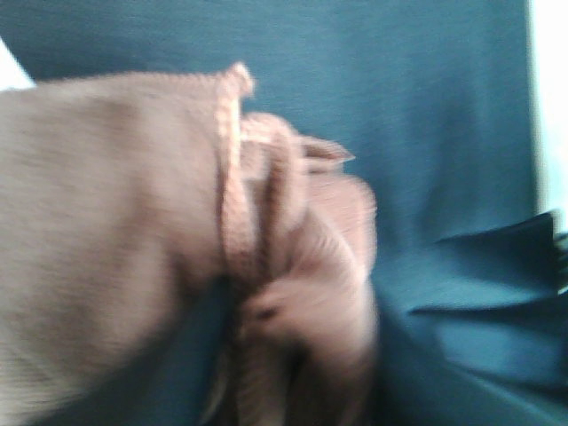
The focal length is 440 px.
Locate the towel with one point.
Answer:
(114, 205)

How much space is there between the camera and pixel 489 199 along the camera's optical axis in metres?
0.353

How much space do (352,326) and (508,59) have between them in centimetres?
35.9

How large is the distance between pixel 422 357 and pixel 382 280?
0.202 metres

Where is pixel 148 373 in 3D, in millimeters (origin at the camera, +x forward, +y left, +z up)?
(73, 22, -30)

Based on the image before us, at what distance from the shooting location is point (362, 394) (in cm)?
8.0

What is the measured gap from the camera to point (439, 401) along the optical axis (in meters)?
0.065

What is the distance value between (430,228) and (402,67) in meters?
0.111

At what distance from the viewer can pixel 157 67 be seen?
186 millimetres

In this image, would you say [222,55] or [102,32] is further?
[222,55]

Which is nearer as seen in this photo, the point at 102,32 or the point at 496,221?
the point at 102,32

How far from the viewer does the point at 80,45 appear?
16.8cm

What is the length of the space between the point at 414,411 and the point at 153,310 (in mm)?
65

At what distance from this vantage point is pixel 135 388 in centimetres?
6.8

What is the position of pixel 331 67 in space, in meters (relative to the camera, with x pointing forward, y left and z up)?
(0.247, -0.028, 0.071)

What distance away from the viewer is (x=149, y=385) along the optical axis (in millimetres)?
70

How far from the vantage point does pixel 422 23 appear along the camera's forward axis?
0.297m

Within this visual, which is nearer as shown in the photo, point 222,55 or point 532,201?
point 222,55
